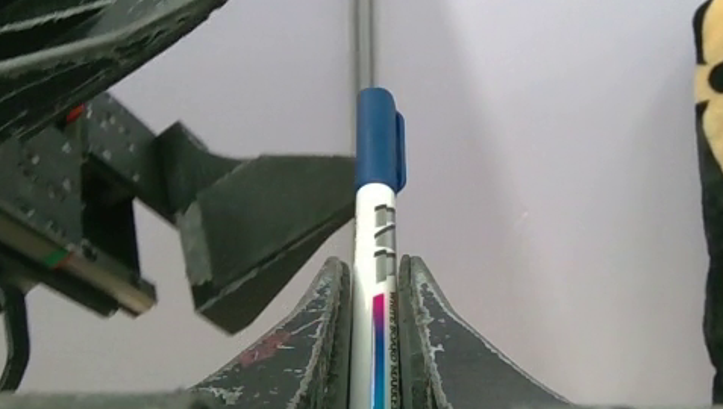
camera to the point at column 56, row 364 longer than camera to the point at column 53, row 173?
[1] No
[2] Yes
Answer: [2] Yes
Please identify which of the point at column 597, row 352 and the point at column 106, row 303 is nearest the camera.
[1] the point at column 106, row 303
[2] the point at column 597, row 352
Answer: [1] the point at column 106, row 303
How far off is the point at column 226, row 26 from whoever took this picture?
[1] 7.0 inches
[2] 14.8 inches
[3] 31.6 inches
Answer: [3] 31.6 inches
is the camera less than 7 inches away from the point at column 255, row 265
[1] Yes
[2] No
Answer: [2] No
